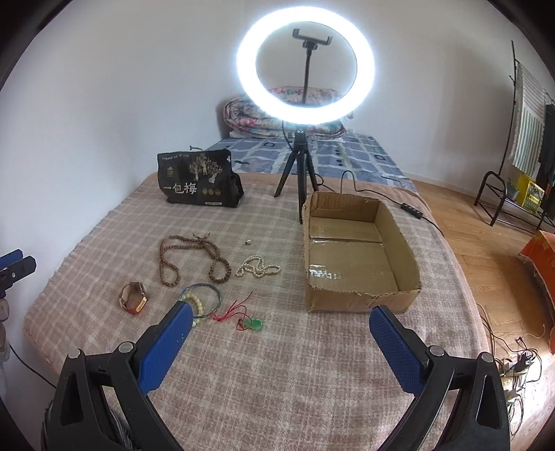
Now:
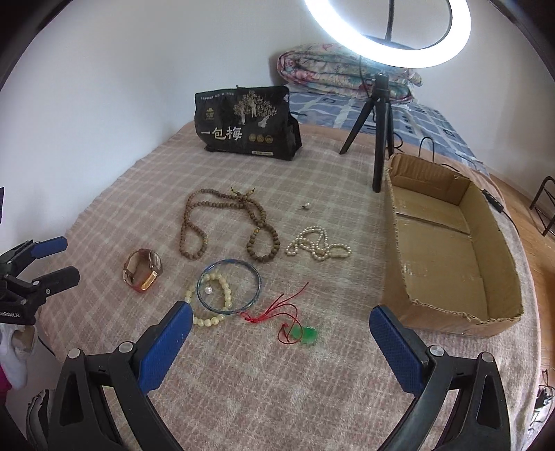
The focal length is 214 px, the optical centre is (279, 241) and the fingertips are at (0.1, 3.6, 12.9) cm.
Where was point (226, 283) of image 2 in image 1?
[197, 299]
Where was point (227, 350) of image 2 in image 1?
[204, 341]
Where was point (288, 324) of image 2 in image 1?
[242, 319]
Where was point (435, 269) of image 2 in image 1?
[348, 272]
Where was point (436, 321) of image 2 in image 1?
[339, 301]
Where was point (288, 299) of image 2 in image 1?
[240, 304]
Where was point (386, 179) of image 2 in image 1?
[302, 215]
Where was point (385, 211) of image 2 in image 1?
[306, 237]
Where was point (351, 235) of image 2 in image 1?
[281, 258]
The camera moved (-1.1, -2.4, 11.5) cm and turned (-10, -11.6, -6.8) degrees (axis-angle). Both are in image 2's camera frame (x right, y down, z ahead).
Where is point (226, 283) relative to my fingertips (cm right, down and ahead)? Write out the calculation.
In image 1: (197, 299)
Lens distortion: too large to triangulate
Estimated depth ≈ 22.6 cm
Right of the camera ≈ -5.8 cm
Down from the camera ≈ 4.6 cm
From the fingertips = (right, down, depth) − fingertips = (-5.8, 4.6, 22.6) − (0.1, 3.6, 12.9) = (-5.9, 1.0, 9.7) cm
If I closed now, would that point be between the fingertips? no
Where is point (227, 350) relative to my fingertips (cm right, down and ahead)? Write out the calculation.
In image 1: (204, 341)
Lens distortion: significant, but it mostly cancels in the depth
Without the rotation = (204, 341) rotated by (10, 11.6, 6.8) degrees = (245, 289)
Parallax in y = 289 − 350 = -61 px
Pixels from centre = 289 − 241 = 48 px
Depth = (focal length × move down − pixels from centre × move ahead) / parallax = (214 × (-2.4) − 48 × 11.5) / (-61) = (-513.6 − 552) / (-61) = -1065.6 / (-61) = 17.5 cm
Right of the camera ≈ -4.8 cm
Down from the camera ≈ 10.1 cm
From the fingertips = (right, down, depth) − fingertips = (-4.8, 10.1, 17.5) − (0.1, 3.6, 12.9) = (-4.9, 6.5, 4.6) cm
If I closed now, would that point be between the fingertips? no
